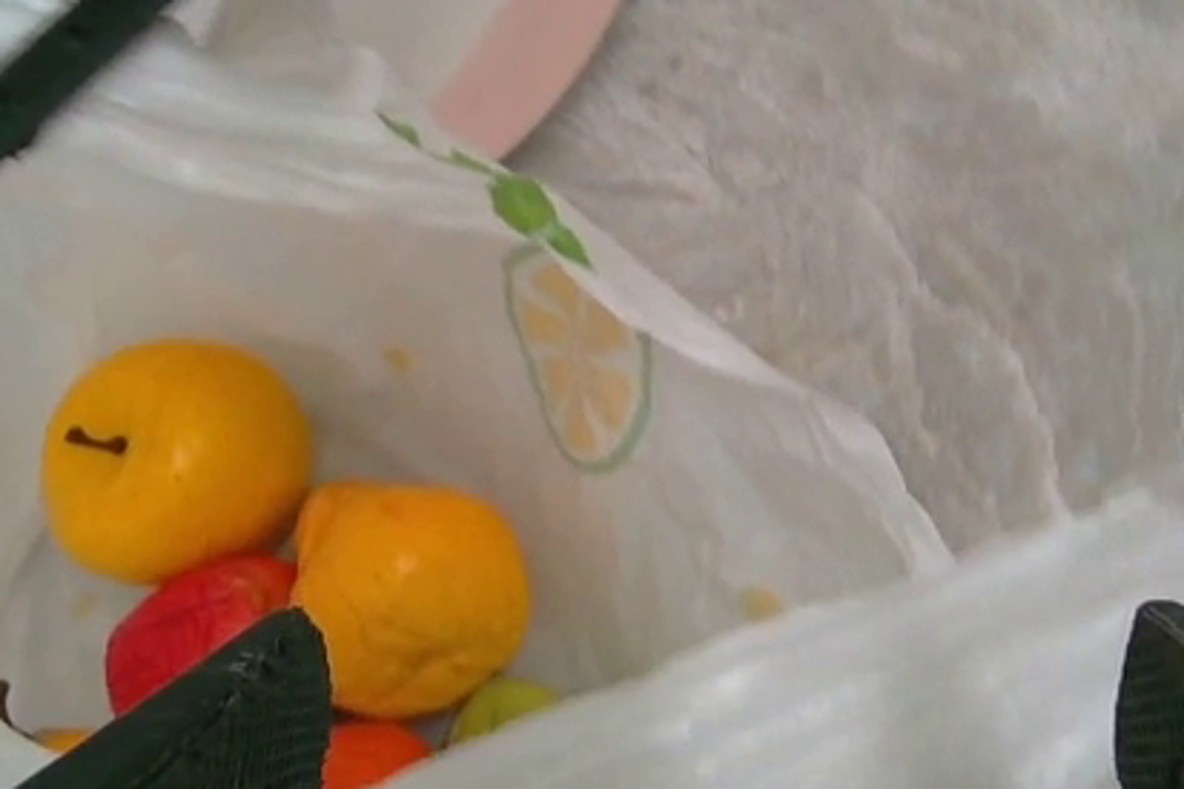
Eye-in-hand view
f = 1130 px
[request] Is the pixel column number of the red apple higher than that of the image's centre column?
[reply] No
[request] Tracing a straight line with your finger from the big orange located at column 414, row 592 toward the red apple, do you move right or left?
[reply] Left
